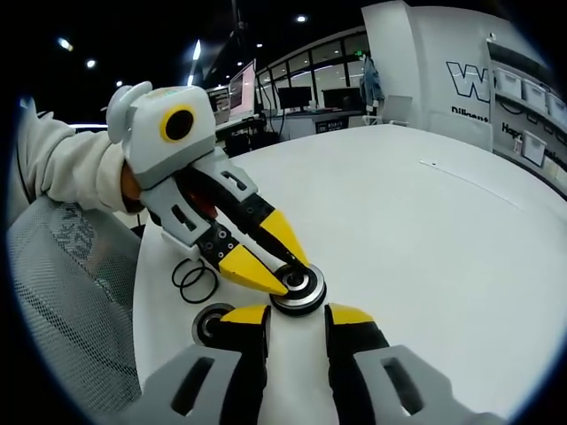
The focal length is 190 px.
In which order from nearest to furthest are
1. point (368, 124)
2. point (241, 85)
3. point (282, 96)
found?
point (241, 85) → point (368, 124) → point (282, 96)

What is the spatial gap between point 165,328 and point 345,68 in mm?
4165

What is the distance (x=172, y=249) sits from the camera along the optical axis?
214 millimetres

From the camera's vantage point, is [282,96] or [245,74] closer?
[245,74]

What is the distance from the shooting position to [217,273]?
17.2 centimetres

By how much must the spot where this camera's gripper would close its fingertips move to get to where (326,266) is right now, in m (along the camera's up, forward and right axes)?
(0.018, 0.037, 0.027)

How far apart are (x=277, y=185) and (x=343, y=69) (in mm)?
3947

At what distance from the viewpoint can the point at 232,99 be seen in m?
0.787

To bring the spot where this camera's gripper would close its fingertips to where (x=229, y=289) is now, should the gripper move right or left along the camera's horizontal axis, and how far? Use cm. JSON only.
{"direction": "left", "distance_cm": 6.1}

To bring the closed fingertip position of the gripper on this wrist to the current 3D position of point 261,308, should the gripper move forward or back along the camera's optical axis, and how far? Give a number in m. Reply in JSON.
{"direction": "back", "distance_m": 0.029}

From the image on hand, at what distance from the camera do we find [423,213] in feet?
0.650

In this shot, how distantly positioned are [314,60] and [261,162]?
14.392 feet

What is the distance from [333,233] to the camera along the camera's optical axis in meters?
0.198

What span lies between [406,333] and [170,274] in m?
0.232

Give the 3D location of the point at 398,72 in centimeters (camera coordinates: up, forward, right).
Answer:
(172.4, 144.7, 126.0)

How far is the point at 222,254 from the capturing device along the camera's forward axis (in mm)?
113

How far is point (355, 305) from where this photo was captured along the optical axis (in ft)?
0.409

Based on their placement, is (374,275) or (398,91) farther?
(398,91)

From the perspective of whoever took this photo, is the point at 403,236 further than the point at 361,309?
Yes

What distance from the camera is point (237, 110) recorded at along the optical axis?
0.736 m

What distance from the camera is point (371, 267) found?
151 mm

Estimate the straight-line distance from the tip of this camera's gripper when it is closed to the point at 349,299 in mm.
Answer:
40

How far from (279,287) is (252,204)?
0.063 m

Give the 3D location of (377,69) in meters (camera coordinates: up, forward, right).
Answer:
(1.877, 1.637, 1.089)

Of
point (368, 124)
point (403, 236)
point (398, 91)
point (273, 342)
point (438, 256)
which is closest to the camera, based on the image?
point (273, 342)

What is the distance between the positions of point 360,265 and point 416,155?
407 mm

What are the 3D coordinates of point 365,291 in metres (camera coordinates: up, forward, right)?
(-0.059, 0.132, 0.058)
